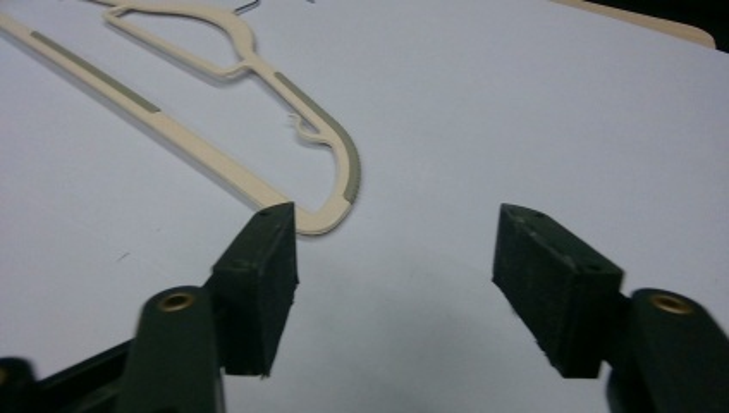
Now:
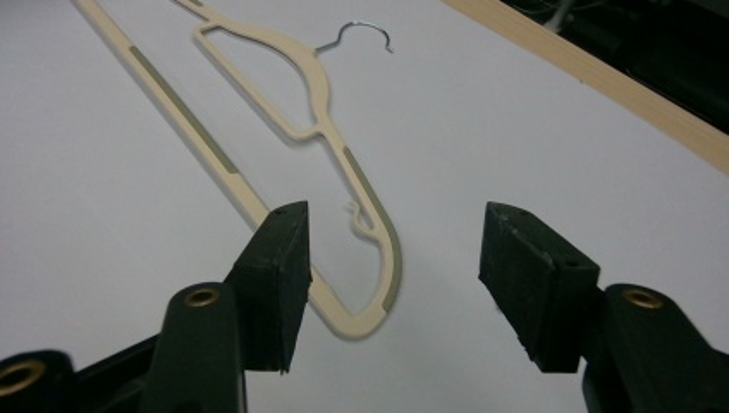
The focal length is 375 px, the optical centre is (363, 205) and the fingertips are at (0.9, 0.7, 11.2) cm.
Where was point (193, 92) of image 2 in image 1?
[107, 60]
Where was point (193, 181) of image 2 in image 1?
[110, 128]
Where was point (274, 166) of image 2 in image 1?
[202, 103]
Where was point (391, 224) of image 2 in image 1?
[337, 124]
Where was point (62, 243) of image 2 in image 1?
out of view
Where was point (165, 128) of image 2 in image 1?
[77, 92]
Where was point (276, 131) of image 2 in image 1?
[202, 78]
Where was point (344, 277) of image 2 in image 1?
[297, 184]
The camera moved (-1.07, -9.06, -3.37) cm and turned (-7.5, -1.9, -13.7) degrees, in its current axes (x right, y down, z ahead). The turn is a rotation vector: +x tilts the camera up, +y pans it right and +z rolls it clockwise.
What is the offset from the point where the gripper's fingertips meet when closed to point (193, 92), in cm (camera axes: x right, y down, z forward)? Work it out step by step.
Same point in image 1: (107, 60)
Lens distortion: small
Corrected for the turn = (107, 60) rotated by (7.5, 1.9, 13.7) degrees = (156, -55)
Disparity in y = -55 - 92 = -147 px
Pixels from centre = -55 - 205 = -260 px
Depth = (focal length · move down - pixels from centre · move ahead) / disparity = (375 · (-9.06) - (-260) · (-3.37)) / (-147) = (-3397.5 - 876.2) / (-147) = -4273.7 / (-147) = 29.1 cm
Right of the camera ≈ -13.3 cm
Down from the camera ≈ -8.9 cm
Offset = (right, down, depth) - fingertips = (-13.3, -8.9, 29.1) - (0.9, 0.7, 11.2) = (-14.2, -9.6, 17.9) cm
If I closed now, would that point be between the fingertips? no
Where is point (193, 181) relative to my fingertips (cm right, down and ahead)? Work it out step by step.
Same point in image 1: (110, 128)
Lens distortion: small
Corrected for the turn = (110, 128) rotated by (7.5, 1.9, 13.7) degrees = (148, 19)
Disparity in y = 19 - 181 = -162 px
Pixels from centre = 19 - 205 = -186 px
Depth = (focal length · move down - pixels from centre · move ahead) / disparity = (375 · (-9.06) - (-186) · (-3.37)) / (-162) = (-3397.5 - 626.82) / (-162) = -4024.32 / (-162) = 24.8 cm
Right of the camera = (x - centre x) · depth / focal length = (193 - 363) · 24.8 / 375 = -11.2 cm
Down from the camera = (y - centre y) · depth / focal length = (181 - 205) · 24.8 / 375 = -1.6 cm
Offset = (right, down, depth) - fingertips = (-11.2, -1.6, 24.8) - (0.9, 0.7, 11.2) = (-12.1, -2.3, 13.6) cm
If I closed now, would that point be between the fingertips? no
